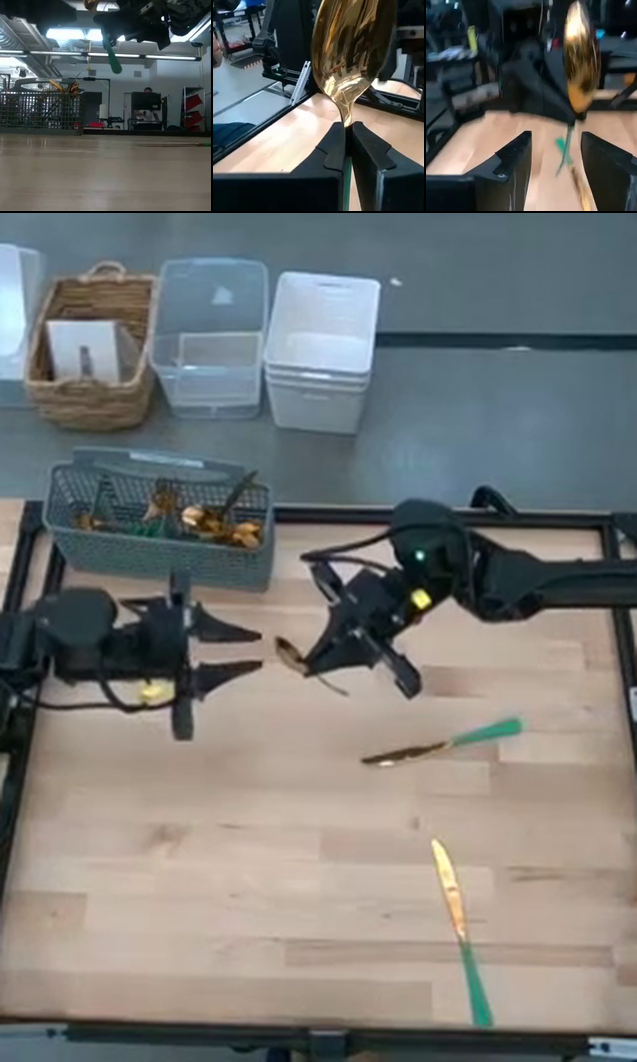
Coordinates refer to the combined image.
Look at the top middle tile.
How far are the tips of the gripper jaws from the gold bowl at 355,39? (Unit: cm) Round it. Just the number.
5
